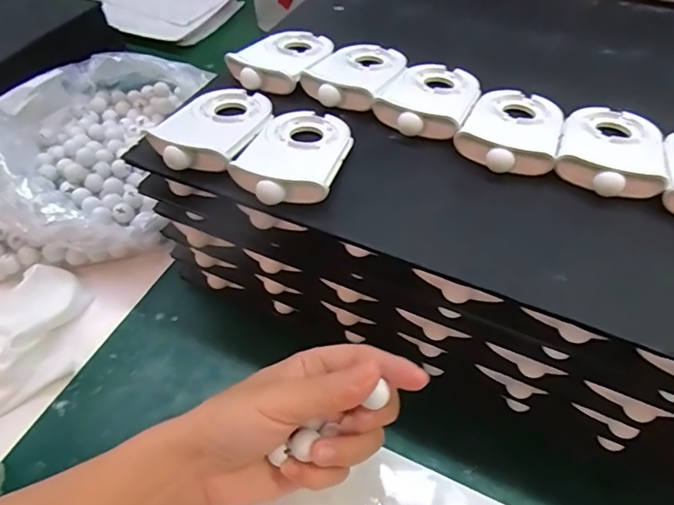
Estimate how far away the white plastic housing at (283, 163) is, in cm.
29.8
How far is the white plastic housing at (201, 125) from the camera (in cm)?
31.3
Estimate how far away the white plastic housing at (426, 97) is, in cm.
33.4
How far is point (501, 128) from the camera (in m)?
0.304
